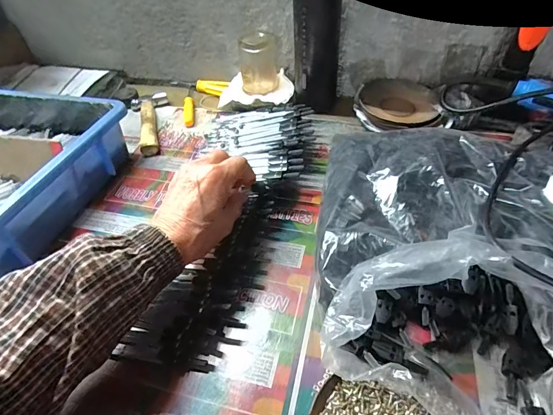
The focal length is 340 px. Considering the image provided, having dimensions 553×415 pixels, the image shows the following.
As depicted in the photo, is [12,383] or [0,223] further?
[0,223]

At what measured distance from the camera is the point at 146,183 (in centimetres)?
45.4

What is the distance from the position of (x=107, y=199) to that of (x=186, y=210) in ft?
0.66

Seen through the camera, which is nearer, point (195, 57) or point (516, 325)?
point (516, 325)

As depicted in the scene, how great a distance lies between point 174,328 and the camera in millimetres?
286

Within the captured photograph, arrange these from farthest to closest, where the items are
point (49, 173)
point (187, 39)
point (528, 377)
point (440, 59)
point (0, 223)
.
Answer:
point (187, 39)
point (440, 59)
point (49, 173)
point (0, 223)
point (528, 377)

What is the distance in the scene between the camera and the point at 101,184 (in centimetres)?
43.8

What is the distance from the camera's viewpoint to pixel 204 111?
559 millimetres

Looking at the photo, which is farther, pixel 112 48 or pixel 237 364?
pixel 112 48

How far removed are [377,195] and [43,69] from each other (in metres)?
0.66

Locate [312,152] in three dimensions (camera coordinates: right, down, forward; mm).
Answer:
(50, -76, 474)

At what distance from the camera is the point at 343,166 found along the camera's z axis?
374 millimetres

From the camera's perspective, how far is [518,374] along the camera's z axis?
0.26 metres

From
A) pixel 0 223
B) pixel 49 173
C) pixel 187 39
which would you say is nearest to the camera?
pixel 0 223

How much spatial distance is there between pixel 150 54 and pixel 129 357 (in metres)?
0.52

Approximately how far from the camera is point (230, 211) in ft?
1.03

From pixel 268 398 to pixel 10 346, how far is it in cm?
17.5

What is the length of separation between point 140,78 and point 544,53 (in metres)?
0.65

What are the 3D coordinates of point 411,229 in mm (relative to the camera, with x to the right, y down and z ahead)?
(125, 20, 318)

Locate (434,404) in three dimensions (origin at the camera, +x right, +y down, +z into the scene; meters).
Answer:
(0.111, 0.137, 0.240)

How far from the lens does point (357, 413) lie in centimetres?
23.4

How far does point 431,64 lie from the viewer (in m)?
0.52

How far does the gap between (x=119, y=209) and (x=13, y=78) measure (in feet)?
1.26
